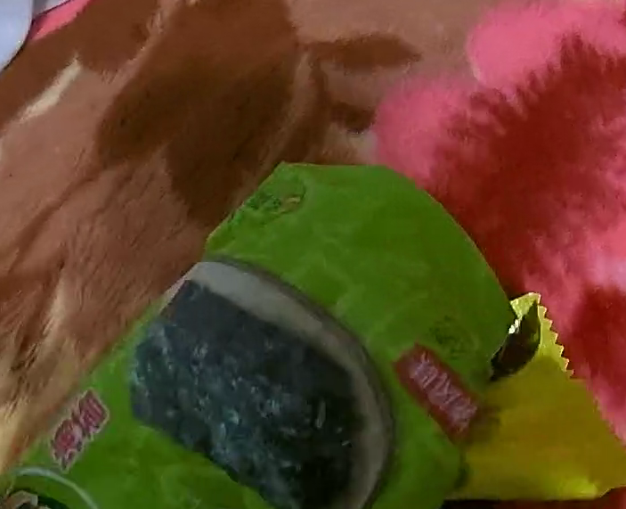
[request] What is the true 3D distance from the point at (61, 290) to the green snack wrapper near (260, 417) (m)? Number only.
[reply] 0.107
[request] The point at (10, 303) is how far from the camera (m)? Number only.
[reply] 0.162
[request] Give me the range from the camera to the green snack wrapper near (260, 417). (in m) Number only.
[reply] 0.079
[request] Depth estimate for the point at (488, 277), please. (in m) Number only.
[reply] 0.096
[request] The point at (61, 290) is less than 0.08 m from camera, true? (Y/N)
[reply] N
